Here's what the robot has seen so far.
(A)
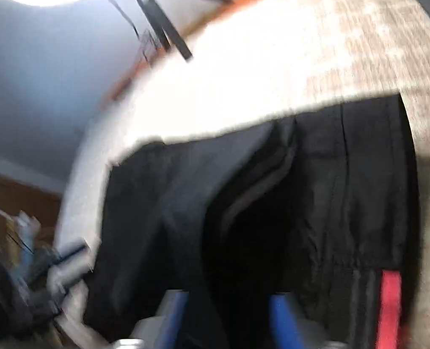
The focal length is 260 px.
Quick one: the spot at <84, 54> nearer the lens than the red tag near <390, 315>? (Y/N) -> N
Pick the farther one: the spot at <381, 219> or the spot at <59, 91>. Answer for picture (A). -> the spot at <59, 91>
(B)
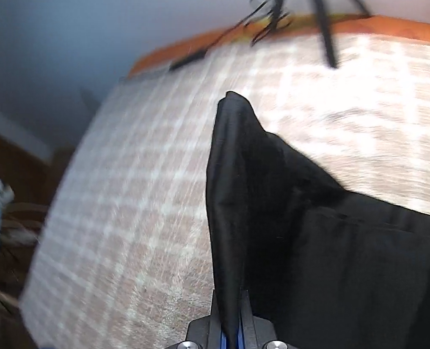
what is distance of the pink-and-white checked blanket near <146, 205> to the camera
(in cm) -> 29 cm
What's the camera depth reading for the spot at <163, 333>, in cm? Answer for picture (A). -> 8 cm
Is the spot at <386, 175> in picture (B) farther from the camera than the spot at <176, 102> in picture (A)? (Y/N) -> N
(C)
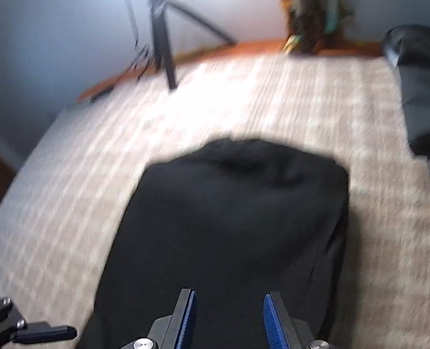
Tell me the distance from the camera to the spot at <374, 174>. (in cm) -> 19 cm
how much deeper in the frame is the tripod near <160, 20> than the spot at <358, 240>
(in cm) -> 19 cm
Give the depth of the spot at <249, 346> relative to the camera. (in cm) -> 13 cm
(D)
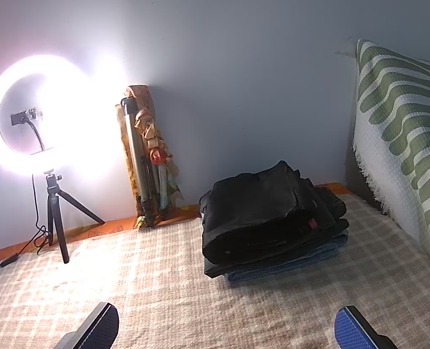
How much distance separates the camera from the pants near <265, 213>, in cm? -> 37 cm
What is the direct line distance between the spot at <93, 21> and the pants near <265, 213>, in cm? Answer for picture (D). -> 55 cm
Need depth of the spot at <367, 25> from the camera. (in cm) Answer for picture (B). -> 28 cm
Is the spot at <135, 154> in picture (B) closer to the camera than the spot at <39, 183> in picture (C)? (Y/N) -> Y
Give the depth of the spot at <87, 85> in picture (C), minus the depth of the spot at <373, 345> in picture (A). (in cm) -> 57 cm
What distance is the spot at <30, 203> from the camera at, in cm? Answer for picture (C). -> 38 cm
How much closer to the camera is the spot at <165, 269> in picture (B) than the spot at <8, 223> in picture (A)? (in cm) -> 48 cm
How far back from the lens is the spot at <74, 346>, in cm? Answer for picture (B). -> 25 cm
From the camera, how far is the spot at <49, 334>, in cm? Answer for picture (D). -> 30 cm
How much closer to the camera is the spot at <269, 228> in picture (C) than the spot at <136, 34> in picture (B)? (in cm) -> 33 cm
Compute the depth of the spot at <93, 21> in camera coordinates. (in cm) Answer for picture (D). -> 47 cm
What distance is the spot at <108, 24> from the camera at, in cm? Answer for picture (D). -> 48 cm
